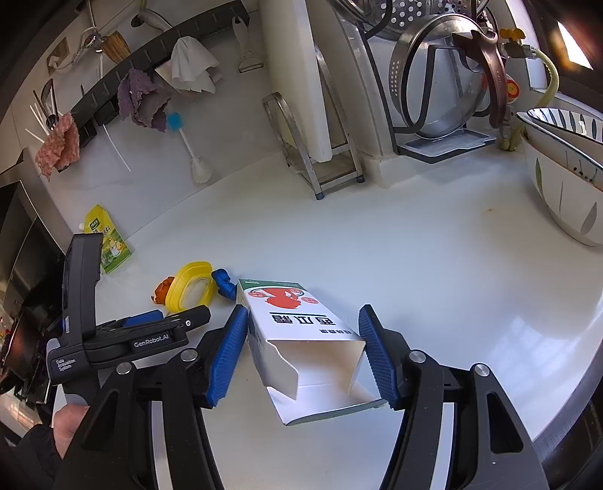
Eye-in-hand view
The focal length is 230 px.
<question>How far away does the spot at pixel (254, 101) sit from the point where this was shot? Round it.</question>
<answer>Looks like 16 inches.</answer>
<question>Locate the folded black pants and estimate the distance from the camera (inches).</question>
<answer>I can't see the folded black pants here.</answer>
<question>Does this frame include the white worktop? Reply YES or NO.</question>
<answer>YES</answer>
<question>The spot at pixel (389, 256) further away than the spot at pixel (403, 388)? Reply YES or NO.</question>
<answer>YES</answer>
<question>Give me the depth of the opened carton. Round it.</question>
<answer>The depth is 4 inches.</answer>
